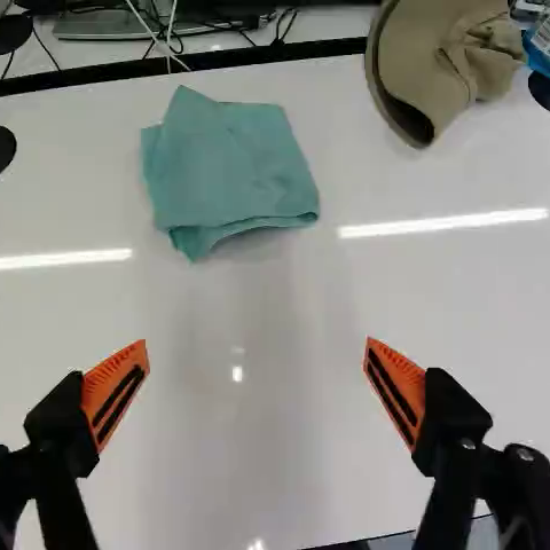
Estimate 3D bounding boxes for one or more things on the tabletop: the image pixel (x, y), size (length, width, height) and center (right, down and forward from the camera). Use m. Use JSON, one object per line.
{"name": "teal cloth", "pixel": [213, 171], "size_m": [0.201, 0.195, 0.046], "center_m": [-0.061, -0.136, 0.335]}

